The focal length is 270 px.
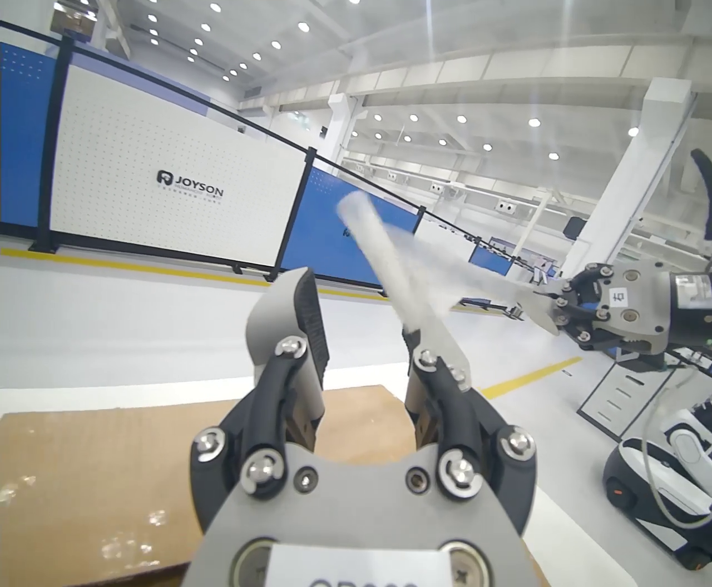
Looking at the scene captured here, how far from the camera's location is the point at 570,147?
242.42 inches

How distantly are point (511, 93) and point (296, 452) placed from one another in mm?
8544

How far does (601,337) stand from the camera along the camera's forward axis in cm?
21.8

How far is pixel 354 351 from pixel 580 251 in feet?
20.561

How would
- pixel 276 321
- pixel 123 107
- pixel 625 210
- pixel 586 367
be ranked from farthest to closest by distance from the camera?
pixel 625 210
pixel 586 367
pixel 123 107
pixel 276 321

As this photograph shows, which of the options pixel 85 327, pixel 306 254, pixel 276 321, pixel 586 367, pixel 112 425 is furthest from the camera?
pixel 586 367

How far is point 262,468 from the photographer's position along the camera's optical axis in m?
0.067

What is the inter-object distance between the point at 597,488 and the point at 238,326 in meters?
2.429

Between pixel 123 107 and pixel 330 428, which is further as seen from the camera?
pixel 123 107

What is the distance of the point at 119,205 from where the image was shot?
1.572 m

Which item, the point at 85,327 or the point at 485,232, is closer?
the point at 85,327

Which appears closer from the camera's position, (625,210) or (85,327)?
(85,327)

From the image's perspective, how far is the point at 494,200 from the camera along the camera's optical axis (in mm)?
6904

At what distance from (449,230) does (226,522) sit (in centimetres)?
365.4

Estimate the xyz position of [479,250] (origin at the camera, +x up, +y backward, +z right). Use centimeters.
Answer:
(64.2, -399.7, 174.7)

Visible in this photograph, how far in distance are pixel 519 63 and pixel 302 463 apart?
8.395 m

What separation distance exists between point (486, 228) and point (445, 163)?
7.392 ft

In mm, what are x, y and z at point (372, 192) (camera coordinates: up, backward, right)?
(1022, -2665, 94)

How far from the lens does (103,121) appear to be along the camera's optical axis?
1.346 meters

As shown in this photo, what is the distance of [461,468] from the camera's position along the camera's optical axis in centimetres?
6.4

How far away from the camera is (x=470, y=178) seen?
7.201 metres

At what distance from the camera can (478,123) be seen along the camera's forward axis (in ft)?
22.691

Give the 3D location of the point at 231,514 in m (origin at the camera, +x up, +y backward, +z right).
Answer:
(-0.054, -0.061, -0.032)
